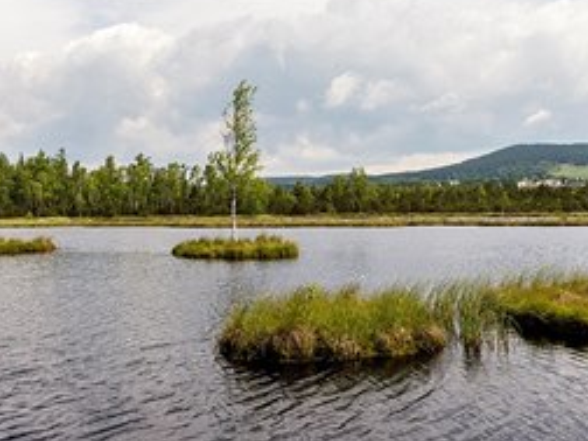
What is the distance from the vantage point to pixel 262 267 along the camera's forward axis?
59922mm

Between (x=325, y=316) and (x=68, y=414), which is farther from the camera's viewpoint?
(x=325, y=316)

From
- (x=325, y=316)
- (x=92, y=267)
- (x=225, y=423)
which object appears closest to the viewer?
(x=225, y=423)

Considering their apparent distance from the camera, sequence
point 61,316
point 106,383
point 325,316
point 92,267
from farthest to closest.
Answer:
point 92,267
point 61,316
point 325,316
point 106,383

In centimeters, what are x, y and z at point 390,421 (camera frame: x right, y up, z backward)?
(257, -529, -1946)

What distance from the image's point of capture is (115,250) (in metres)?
78.4

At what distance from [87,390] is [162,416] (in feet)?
12.6

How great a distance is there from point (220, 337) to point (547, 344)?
13176 millimetres

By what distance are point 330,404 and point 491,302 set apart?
14824 millimetres

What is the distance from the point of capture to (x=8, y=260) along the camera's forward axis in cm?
6748

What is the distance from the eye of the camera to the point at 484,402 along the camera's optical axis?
2120 cm

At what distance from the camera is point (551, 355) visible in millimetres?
27426

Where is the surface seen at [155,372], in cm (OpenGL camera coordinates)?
(-462, -506, -2490)

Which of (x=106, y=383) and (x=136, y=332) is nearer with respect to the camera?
(x=106, y=383)

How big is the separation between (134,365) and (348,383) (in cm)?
774

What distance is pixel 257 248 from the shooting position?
70204 mm

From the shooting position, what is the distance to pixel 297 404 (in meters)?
21.0

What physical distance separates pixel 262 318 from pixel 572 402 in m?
11.5

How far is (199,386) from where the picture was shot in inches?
908

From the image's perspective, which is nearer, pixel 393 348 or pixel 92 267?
pixel 393 348

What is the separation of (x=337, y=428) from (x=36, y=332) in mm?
17937

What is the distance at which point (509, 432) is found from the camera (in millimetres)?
18561

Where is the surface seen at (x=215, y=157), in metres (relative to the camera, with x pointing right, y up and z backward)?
(-8.29, 6.76, -78.45)
